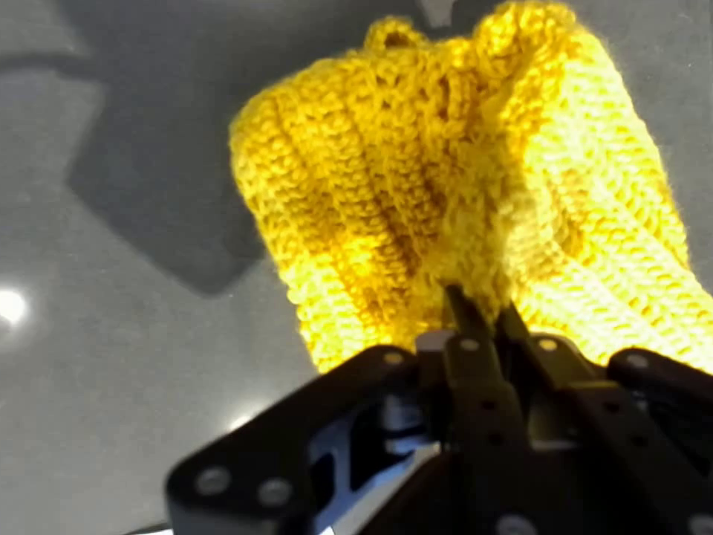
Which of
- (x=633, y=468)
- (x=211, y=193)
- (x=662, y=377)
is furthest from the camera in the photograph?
(x=211, y=193)

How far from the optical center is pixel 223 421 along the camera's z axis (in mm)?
283

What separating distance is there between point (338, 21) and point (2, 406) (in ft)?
0.806

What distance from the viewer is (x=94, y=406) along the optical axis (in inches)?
11.01

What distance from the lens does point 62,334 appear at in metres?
0.265

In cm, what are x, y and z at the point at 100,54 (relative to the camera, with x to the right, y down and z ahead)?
(-10.0, -8.4, 21.9)

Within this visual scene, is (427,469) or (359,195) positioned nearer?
(427,469)

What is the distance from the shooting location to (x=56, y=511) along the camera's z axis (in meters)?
0.305

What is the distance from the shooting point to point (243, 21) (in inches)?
8.44

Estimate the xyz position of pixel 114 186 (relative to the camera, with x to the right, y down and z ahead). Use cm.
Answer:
(-10.3, -3.5, 23.9)

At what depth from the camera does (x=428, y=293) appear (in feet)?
0.571

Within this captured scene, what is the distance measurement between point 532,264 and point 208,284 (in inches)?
5.99

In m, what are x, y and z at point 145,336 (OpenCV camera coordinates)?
(-0.100, 0.033, 0.265)

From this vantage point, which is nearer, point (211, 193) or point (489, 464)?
point (489, 464)

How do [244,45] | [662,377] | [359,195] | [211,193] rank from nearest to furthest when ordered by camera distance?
[662,377], [359,195], [244,45], [211,193]

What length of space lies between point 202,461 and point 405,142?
0.392 feet

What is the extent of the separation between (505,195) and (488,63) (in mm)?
46

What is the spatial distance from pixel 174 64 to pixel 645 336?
202 millimetres

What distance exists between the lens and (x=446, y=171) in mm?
175

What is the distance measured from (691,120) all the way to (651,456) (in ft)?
0.635

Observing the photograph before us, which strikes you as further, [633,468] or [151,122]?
[151,122]

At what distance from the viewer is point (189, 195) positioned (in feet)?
0.786

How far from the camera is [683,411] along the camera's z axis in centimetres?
10.6
